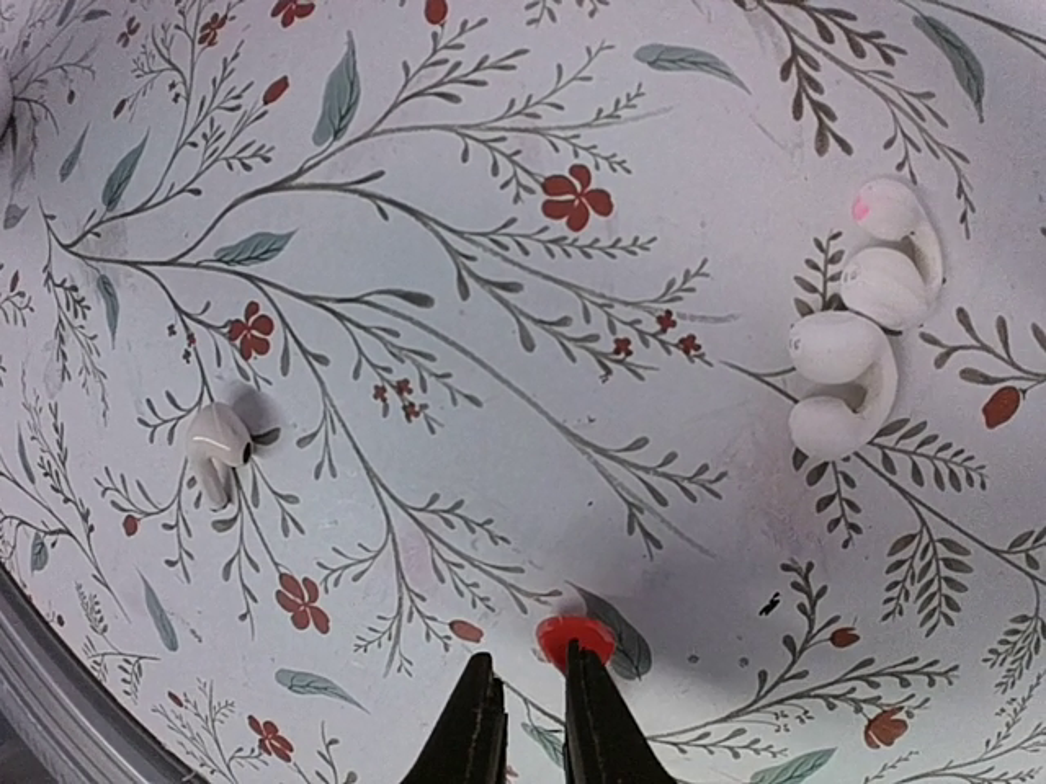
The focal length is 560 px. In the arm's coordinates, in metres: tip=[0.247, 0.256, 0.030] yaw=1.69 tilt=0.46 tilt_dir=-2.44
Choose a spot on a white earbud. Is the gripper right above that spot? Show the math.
White earbud: at (219, 448)
Where the gripper would land: (556, 624)
Offset right in the picture ≈ -0.082 m
Offset up in the picture ≈ 0.038 m
Picture right, in the arm's axes = (cos(yaw), sin(yaw)) = (cos(1.69), sin(1.69)) = (-0.119, 0.993)
Picture up, in the arm's axes = (-sin(yaw), cos(yaw)) = (-0.993, -0.119)
Move = offset right × picture right + offset up × picture up = -0.082 × (-0.119, 0.993) + 0.038 × (-0.993, -0.119) = (-0.028, -0.086) m
New position = tip + move = (0.247, 0.256) + (-0.028, -0.086) = (0.219, 0.170) m
Distance to move = √((-0.028)² + (-0.086)²) = 0.090 m
Lined up (within 0.02 m)? 0.090 ≥ 0.02, so no
